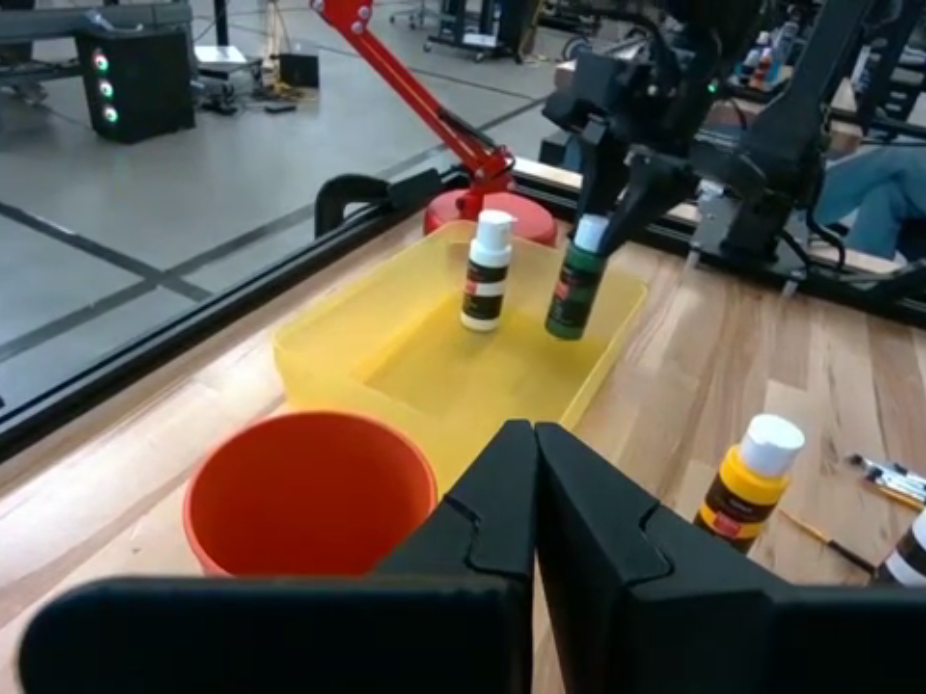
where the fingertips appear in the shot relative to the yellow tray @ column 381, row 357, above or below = Below
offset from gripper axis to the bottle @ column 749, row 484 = Right by 13 cm and down by 12 cm
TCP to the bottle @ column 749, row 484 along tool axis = 19 cm
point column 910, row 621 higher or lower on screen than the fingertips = Lower
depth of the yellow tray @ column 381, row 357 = 49 cm
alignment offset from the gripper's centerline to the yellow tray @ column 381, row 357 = Left by 8 cm and down by 12 cm
